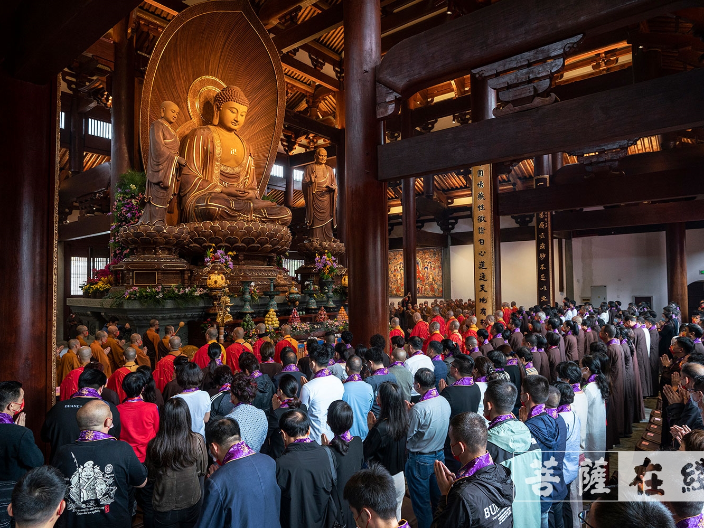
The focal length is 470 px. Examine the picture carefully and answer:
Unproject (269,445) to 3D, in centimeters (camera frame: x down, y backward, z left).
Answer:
(130, -331, 59)

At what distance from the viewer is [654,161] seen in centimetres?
1042

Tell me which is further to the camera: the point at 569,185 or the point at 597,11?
the point at 569,185

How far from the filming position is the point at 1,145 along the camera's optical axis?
3371mm

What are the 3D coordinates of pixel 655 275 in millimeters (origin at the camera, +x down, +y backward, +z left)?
(411, -17408, -10884)

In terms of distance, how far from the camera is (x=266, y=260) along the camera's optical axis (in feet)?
33.9

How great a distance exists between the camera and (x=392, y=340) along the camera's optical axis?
545 centimetres

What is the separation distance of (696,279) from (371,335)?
15.5m

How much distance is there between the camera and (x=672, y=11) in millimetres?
4259

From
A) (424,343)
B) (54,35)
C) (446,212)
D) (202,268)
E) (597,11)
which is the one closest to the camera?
(54,35)

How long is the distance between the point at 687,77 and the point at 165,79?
9.12m

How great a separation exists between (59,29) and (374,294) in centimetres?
442

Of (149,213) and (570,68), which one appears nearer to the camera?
(149,213)

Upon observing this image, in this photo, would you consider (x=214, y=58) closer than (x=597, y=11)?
No

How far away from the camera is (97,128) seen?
13.2 m

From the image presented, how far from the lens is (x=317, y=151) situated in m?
12.2

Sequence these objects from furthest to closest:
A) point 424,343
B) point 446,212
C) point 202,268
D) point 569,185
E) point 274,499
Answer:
point 446,212 → point 569,185 → point 202,268 → point 424,343 → point 274,499

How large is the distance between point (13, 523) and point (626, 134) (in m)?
5.04

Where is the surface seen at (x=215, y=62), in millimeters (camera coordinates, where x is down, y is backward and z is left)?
(-4584, -10492, 3122)

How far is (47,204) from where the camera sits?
3.55 meters

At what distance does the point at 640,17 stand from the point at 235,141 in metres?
8.22

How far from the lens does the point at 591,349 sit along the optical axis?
17.9 ft

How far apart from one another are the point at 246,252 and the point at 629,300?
14860 mm
